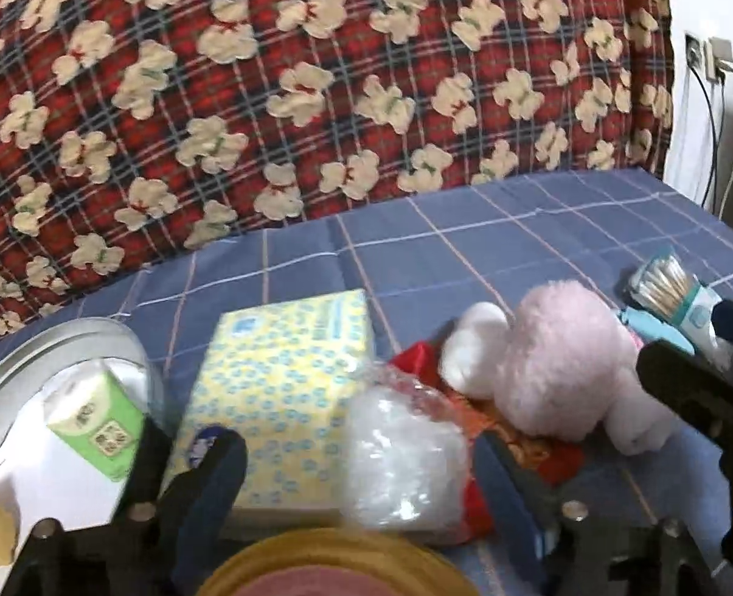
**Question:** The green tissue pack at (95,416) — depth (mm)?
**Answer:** 153

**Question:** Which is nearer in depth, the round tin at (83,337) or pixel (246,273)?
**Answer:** round tin at (83,337)

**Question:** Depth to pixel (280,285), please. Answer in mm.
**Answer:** 336

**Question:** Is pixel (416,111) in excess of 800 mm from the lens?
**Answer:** No

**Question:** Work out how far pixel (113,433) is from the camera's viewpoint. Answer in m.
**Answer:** 0.163

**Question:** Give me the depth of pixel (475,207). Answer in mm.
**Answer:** 414

